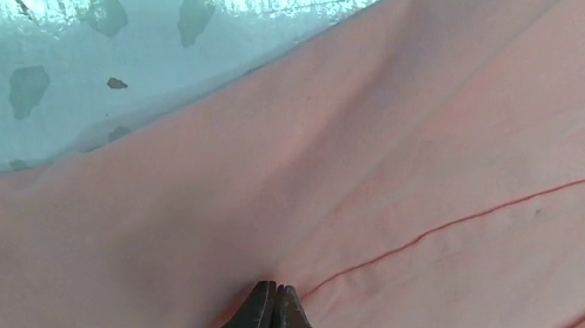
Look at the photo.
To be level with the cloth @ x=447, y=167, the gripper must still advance 40 mm.
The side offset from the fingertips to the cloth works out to 60 mm right.
